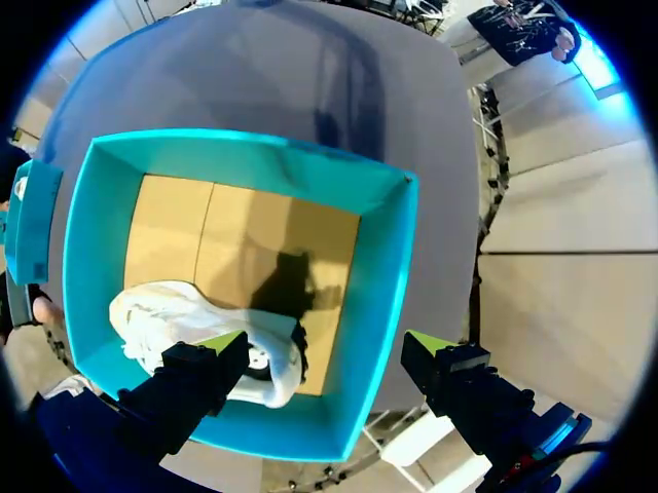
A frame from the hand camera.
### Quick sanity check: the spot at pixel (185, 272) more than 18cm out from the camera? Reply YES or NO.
YES.

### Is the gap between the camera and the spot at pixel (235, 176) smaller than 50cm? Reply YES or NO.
YES.

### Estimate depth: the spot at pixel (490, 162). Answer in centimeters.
That's 130.0cm.

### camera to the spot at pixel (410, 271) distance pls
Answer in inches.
Maybe 12.3in.

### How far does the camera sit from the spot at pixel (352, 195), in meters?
That's 0.236m.

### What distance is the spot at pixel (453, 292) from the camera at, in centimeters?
32.8cm or so.

